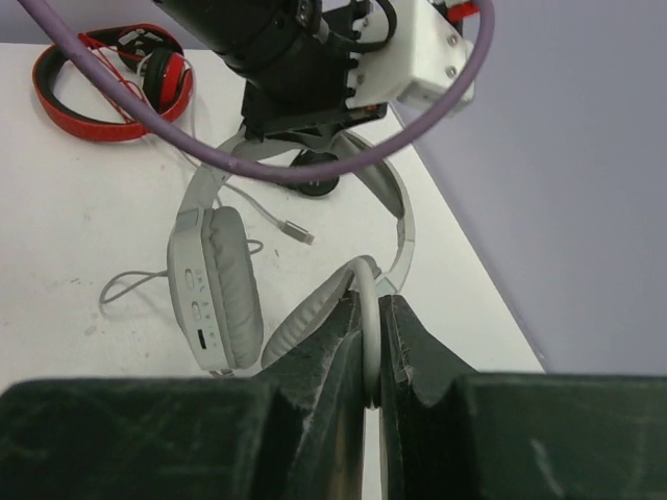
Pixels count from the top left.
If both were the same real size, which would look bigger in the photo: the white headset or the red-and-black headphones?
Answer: The white headset
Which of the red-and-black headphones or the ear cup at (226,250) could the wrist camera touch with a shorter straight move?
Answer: The ear cup
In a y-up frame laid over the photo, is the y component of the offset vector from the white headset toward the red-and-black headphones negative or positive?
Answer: Positive
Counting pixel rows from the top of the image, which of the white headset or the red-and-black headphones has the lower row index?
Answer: The red-and-black headphones
